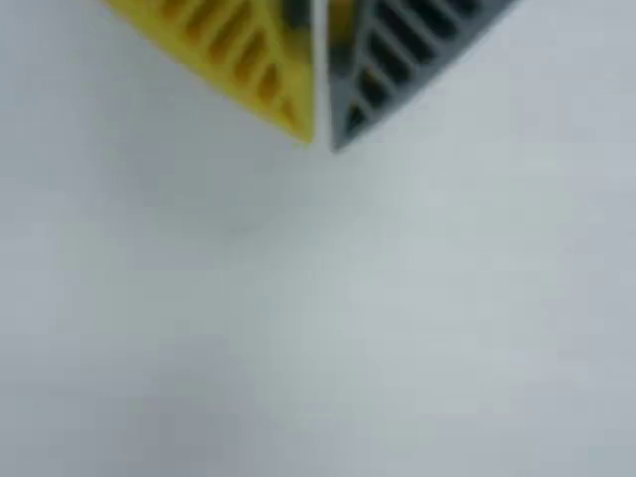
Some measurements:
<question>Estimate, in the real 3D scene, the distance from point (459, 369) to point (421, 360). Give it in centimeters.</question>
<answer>1.7 centimeters</answer>
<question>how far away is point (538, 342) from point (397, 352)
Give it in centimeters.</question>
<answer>6.2 centimeters</answer>
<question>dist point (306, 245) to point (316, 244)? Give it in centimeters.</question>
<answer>0.4 centimeters</answer>
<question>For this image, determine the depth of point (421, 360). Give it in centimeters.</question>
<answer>19.8 centimeters</answer>
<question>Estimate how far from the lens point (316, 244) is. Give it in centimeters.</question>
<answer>19.9 centimeters</answer>
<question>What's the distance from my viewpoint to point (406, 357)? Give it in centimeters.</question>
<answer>19.8 centimeters</answer>
